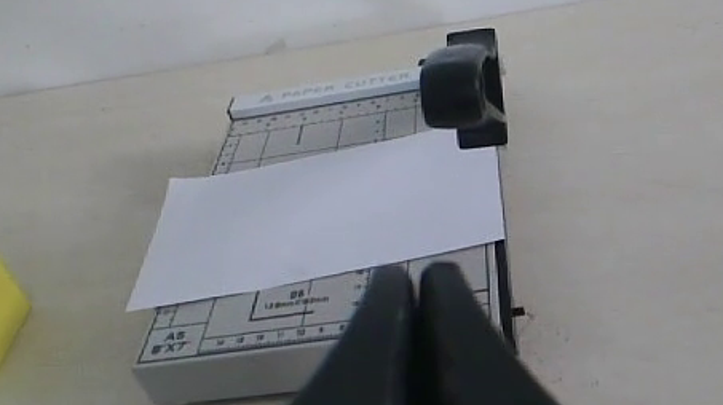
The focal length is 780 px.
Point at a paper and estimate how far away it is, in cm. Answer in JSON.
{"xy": [406, 198], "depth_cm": 44.2}
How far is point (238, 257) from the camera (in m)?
0.432
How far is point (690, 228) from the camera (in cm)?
42.8
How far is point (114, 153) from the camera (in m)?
0.630
